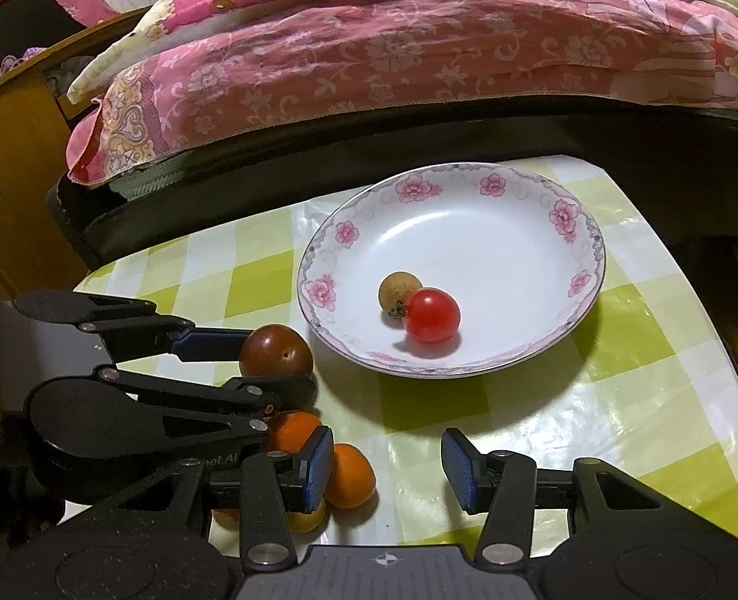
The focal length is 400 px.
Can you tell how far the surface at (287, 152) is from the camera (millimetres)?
337 mm
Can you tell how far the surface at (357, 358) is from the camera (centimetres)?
19.0 cm
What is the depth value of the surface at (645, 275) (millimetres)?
211 mm
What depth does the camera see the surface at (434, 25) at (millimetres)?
261 mm
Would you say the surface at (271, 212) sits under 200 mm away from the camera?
nope
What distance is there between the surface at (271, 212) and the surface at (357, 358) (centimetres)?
20.7 cm
